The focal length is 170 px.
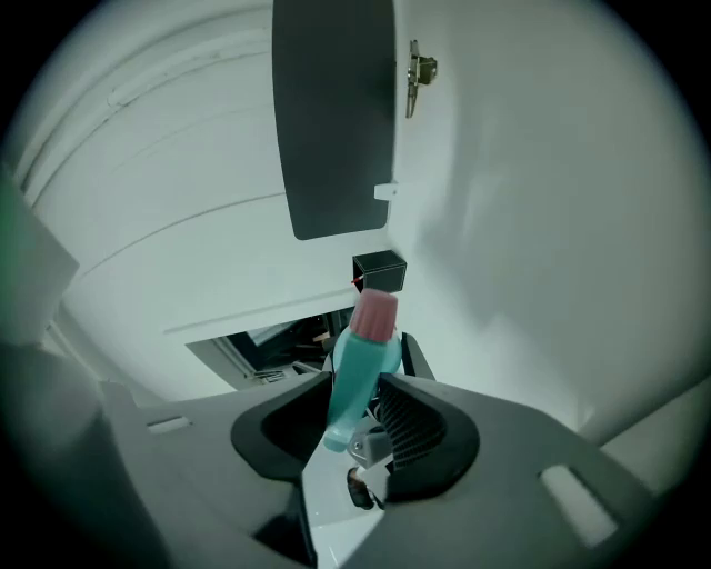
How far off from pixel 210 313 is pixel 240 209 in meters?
0.492

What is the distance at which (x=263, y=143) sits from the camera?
37.7 centimetres

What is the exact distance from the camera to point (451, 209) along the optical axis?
0.785ft

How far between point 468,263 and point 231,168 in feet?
2.181

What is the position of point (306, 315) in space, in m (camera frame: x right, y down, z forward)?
(-0.241, 0.139, 0.782)

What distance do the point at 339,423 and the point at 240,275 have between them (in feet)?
2.217

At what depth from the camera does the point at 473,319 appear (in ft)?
0.824

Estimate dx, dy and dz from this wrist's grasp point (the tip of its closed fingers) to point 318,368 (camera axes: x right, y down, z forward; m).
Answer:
(-0.148, 0.283, 0.531)

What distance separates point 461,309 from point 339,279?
1.826 ft

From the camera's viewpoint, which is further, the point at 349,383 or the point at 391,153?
the point at 391,153

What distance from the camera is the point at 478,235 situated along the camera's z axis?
0.208 m

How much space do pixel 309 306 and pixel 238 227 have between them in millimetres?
444

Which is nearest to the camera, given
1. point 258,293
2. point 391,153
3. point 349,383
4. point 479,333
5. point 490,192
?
point 349,383

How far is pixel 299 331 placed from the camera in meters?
1.513

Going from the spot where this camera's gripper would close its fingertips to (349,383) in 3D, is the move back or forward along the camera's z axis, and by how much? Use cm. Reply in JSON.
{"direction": "back", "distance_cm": 2.2}

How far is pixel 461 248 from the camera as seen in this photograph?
244mm

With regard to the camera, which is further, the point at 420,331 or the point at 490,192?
the point at 420,331

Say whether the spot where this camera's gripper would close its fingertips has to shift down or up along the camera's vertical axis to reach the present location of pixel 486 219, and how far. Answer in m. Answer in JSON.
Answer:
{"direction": "up", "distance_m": 0.146}

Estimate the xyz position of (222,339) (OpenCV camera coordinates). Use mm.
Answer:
(-866, 346, 895)

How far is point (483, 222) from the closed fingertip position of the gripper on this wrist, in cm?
25.0

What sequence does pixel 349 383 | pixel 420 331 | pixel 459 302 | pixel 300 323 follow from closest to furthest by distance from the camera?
pixel 349 383 → pixel 459 302 → pixel 420 331 → pixel 300 323

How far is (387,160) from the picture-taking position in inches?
12.50

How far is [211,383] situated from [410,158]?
1554 millimetres

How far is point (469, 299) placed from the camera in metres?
0.252

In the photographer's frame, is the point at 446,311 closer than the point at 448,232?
No

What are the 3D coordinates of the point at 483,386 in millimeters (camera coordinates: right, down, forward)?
(238, 186, 241)

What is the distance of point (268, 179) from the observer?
443 millimetres
